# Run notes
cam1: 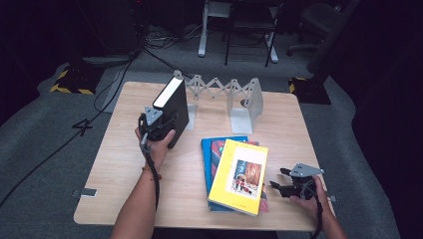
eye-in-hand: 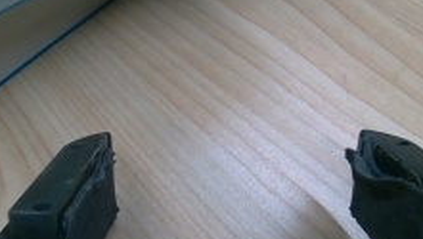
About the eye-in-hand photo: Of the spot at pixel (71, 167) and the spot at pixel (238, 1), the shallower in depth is the spot at pixel (71, 167).
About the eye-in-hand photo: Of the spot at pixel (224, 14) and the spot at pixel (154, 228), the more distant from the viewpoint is the spot at pixel (224, 14).
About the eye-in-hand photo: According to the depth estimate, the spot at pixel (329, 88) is 13.5 centimetres from the camera.
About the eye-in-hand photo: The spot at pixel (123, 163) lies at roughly 11.4 centimetres from the camera.
